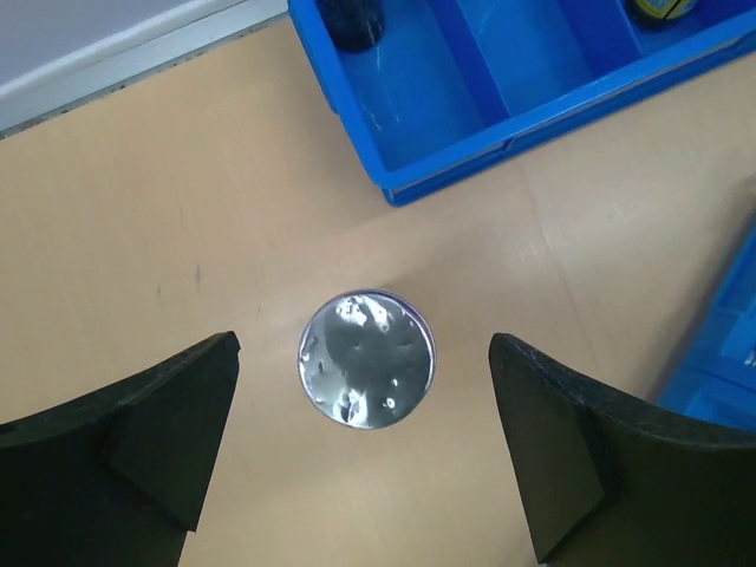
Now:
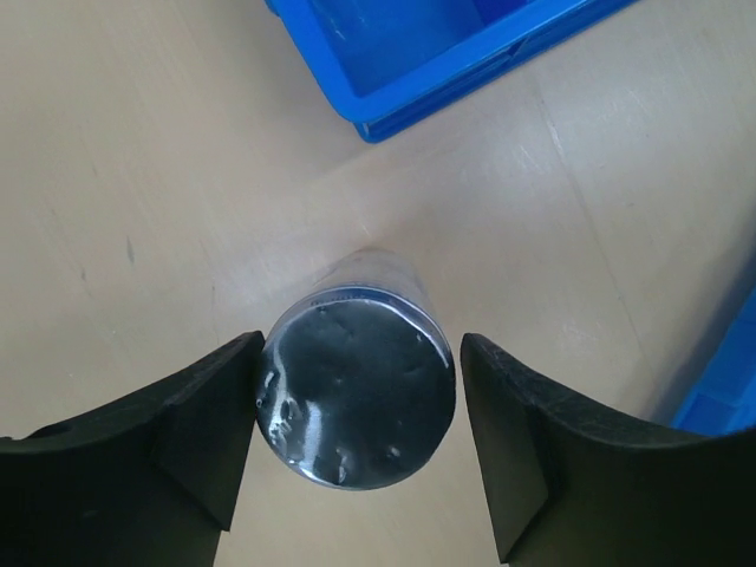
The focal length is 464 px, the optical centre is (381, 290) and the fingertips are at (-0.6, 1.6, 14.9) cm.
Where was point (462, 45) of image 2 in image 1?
[468, 139]
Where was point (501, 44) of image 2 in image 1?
[497, 139]
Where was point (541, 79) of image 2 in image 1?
[527, 170]
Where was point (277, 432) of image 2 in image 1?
[312, 380]
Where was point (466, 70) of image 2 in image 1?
[470, 156]
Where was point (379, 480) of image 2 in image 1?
[378, 421]
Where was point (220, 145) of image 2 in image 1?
[278, 200]
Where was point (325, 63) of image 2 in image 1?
[366, 147]
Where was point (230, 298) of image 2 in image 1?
[271, 319]
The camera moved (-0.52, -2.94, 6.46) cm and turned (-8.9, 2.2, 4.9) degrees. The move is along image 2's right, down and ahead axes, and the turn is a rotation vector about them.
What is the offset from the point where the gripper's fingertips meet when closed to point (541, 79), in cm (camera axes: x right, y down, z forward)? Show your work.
Same point in image 1: (527, 170)
Lens distortion: small
With the camera's turn undone = (527, 170) rotated by (8.9, -2.2, -4.9) degrees = (501, 79)
Shift in x = 501 - 541 = -40 px
Pixels from centre = 501 - 381 = 120 px
Depth = (focal length * move right - pixels from centre * move ahead) / shift = (464 * (-0.52) - 120 * 6.46) / (-40) = (-241.28 - 775.2) / (-40) = -1016.48 / (-40) = 25.4 cm
Right of the camera = (x - centre x) * depth / focal length = (541 - 381) * 25.4 / 464 = 8.8 cm
Down from the camera = (y - centre y) * depth / focal length = (79 - 290) * 25.4 / 464 = -11.6 cm
Offset = (right, down, depth) - fingertips = (8.8, -11.6, 25.4) - (-0.6, 1.6, 14.9) = (9.4, -13.2, 10.5) cm
If I closed now, would that point be between the fingertips? no
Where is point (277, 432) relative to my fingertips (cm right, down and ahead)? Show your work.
Same point in image 1: (312, 380)
Lens distortion: small
With the camera's turn undone = (312, 380) rotated by (8.9, -2.2, -4.9) degrees = (300, 313)
Shift in y = 313 - 432 = -119 px
Pixels from centre = 313 - 290 = 23 px
Depth = (focal length * move down - pixels from centre * move ahead) / shift = (464 * (-2.94) - 23 * 6.46) / (-119) = (-1364.16 - 148.58) / (-119) = -1512.74 / (-119) = 12.7 cm
Right of the camera = (x - centre x) * depth / focal length = (277 - 381) * 12.7 / 464 = -2.8 cm
Down from the camera = (y - centre y) * depth / focal length = (432 - 290) * 12.7 / 464 = 3.9 cm
Offset = (right, down, depth) - fingertips = (-2.8, 3.9, 12.7) - (-0.6, 1.6, 14.9) = (-2.2, 2.3, -2.2) cm
If I closed now, would that point be between the fingertips? maybe
